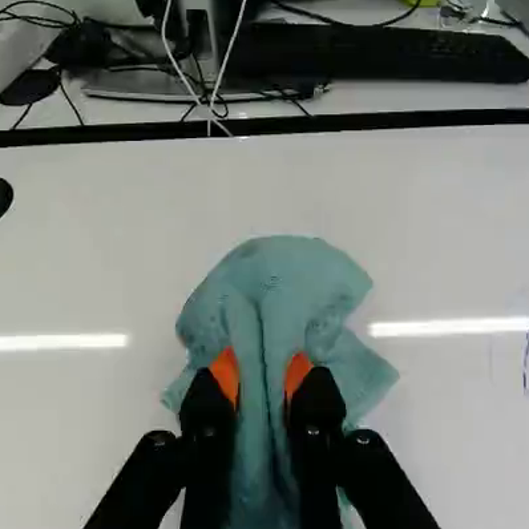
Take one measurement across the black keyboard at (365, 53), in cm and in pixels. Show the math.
Real span ≈ 42.0 cm
Edge pixels: (233, 49), (527, 58)
Span in pixels = √((527 − 233)² + (58 − 49)²) = 294 px
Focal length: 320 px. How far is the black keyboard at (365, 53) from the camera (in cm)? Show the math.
Distance from the camera = focal length × real span ÷ span in pixels = 320 × 42.0 ÷ 294 = 45.7 cm
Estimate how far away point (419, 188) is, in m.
0.361
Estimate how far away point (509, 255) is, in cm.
31.8
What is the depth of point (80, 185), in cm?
36.0
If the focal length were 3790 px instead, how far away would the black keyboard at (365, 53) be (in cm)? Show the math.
Distance from the camera = focal length × real span ÷ span in pixels = 3790 × 42.0 ÷ 294 = 541.4 cm
